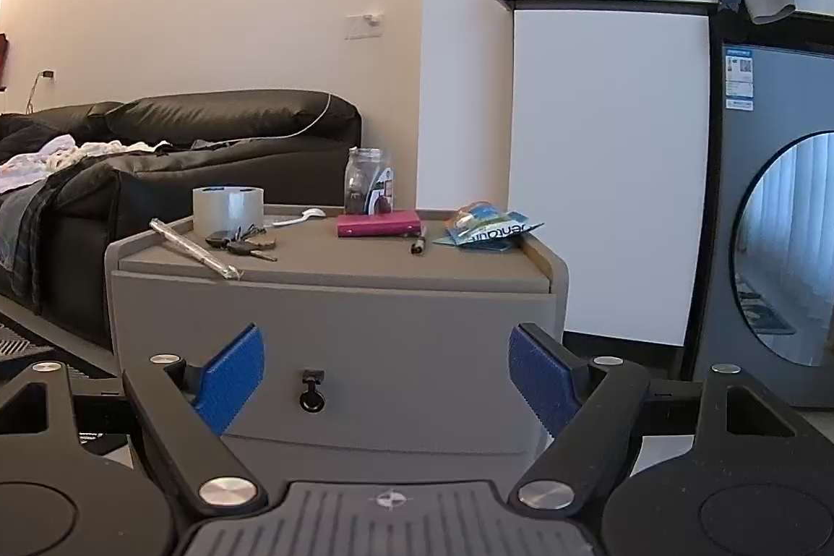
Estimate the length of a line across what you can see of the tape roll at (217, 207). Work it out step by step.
True size ≈ 8.8 cm
Edges: (192, 211), (263, 208)
Size in the image = sqrt((263 - 192)^2 + (211 - 208)^2) = 71 px
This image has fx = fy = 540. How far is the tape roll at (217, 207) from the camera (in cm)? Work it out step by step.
Depth = focal length * true size / size in the image = 540 * 8.8 / 71 = 66.9 cm
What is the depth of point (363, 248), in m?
0.58
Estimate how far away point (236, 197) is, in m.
0.63
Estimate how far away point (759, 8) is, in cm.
84.7
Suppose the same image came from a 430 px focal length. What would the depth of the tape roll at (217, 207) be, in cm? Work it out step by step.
Depth = focal length * true size / size in the image = 430 * 8.8 / 71 = 53.3 cm
